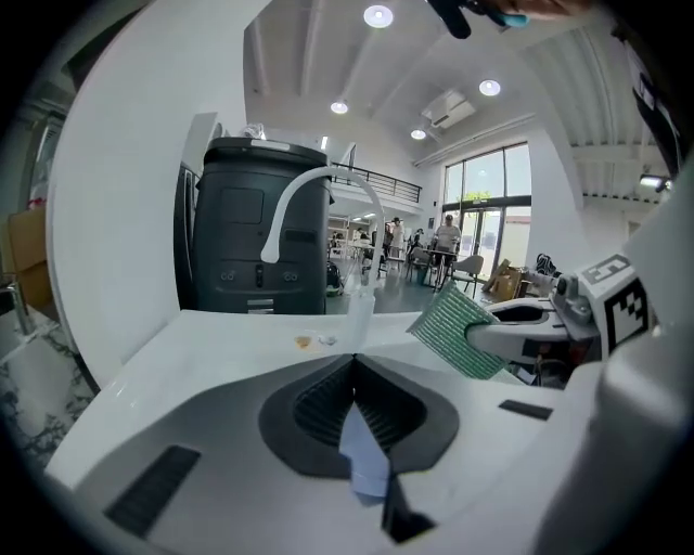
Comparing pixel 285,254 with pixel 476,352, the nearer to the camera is pixel 476,352.
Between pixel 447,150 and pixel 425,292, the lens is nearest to pixel 425,292.
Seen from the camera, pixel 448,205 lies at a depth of 4.84 meters.
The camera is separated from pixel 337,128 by 4.25 meters.
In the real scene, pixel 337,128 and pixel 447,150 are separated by 3.58 meters, point to point.
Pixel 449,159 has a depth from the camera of 4.27 meters.
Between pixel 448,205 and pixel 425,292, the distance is 3.97 meters.
